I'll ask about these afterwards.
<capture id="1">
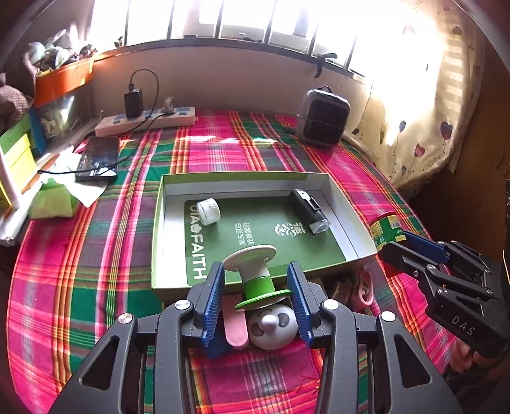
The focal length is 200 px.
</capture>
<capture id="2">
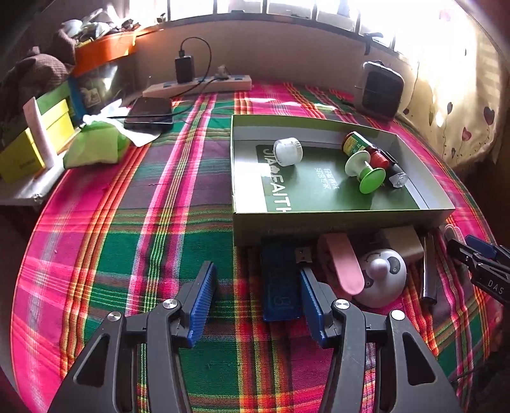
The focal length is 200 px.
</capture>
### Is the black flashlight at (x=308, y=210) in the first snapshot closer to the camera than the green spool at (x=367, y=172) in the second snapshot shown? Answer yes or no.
no

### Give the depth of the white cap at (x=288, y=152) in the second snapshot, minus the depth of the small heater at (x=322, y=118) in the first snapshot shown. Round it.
-20 cm

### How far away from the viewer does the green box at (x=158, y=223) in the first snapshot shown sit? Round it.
18 cm

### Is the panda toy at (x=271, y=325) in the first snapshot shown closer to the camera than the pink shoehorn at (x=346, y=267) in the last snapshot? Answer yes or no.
no

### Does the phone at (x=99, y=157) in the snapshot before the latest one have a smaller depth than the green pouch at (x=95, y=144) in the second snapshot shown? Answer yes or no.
no

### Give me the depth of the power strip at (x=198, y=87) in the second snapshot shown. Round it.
35 cm

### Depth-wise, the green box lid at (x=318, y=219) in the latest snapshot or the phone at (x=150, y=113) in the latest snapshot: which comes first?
the green box lid

